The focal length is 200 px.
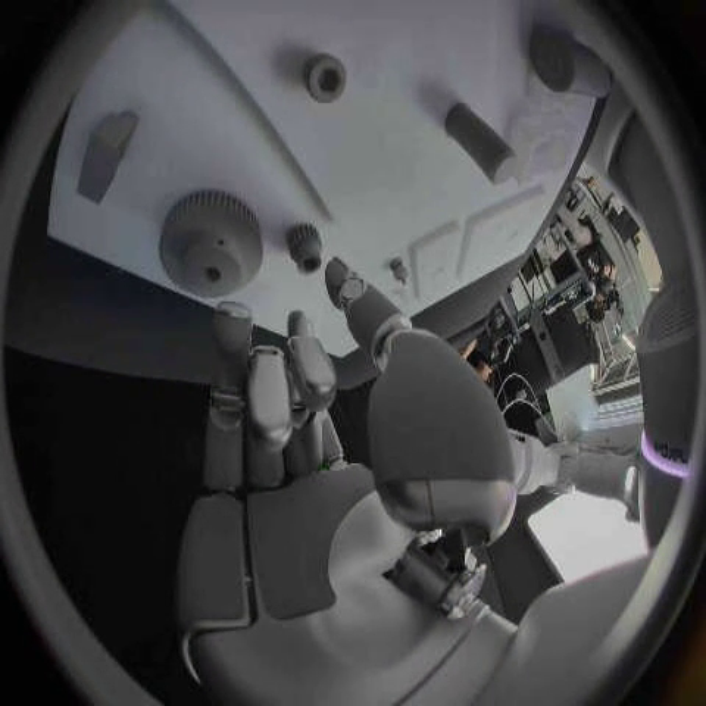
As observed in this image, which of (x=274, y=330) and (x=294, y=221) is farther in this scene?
(x=274, y=330)

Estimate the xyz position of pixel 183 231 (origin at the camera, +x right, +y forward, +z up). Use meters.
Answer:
(-0.080, 0.070, 0.047)

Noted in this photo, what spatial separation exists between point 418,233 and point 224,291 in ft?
0.508

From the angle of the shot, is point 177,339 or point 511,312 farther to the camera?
point 511,312

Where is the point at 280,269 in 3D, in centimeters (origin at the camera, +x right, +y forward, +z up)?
(-5.0, 13.9, 4.9)

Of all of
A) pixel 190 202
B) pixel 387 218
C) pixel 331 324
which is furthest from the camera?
pixel 331 324

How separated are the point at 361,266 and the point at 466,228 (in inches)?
4.47

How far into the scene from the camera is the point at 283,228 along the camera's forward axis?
0.364 ft

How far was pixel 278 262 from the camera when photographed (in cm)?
13.2

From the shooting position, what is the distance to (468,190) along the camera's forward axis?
12.1 centimetres

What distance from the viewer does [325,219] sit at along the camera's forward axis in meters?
0.117

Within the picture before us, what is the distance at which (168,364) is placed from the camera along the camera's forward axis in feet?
0.592

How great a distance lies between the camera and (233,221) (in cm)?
8.0

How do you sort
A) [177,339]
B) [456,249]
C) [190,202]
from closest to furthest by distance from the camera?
1. [190,202]
2. [177,339]
3. [456,249]

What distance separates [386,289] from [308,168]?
155 millimetres

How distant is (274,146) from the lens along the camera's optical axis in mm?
69

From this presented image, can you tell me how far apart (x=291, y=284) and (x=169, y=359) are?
168mm

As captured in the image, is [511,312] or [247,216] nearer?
[247,216]

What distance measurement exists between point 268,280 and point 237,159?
81 mm

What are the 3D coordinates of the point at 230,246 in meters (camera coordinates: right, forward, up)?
(-0.059, 0.085, 0.043)

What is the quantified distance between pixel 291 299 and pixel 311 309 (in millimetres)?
30

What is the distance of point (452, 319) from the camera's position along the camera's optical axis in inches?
18.57

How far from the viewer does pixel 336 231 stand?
0.420 feet
